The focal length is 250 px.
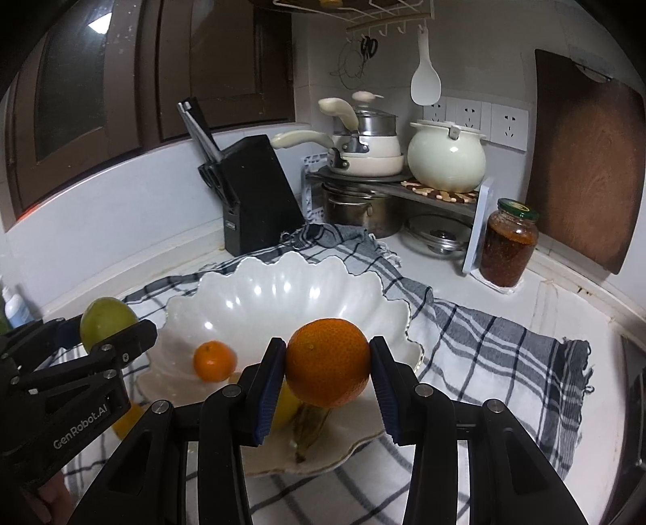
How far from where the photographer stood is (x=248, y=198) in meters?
0.42

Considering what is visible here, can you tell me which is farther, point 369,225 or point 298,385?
point 369,225

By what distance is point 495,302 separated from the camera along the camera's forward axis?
352 millimetres

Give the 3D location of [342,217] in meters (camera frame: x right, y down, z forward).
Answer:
(0.034, -0.127, 0.521)

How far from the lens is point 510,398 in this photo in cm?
20.5

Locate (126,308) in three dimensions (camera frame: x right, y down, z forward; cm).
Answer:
(-13.1, 2.0, 12.4)

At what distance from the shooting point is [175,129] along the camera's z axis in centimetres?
40.0

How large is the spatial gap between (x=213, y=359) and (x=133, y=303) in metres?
0.28

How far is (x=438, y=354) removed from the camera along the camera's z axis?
0.890ft

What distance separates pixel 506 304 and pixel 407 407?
0.39 m

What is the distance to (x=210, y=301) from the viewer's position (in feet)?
1.00

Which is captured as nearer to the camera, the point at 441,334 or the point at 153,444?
the point at 153,444

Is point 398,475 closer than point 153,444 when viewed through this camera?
No

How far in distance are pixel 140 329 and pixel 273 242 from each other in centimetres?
39.2

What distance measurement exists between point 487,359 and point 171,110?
2.370ft

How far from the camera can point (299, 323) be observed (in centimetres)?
32.3

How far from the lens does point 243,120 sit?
50.2 centimetres
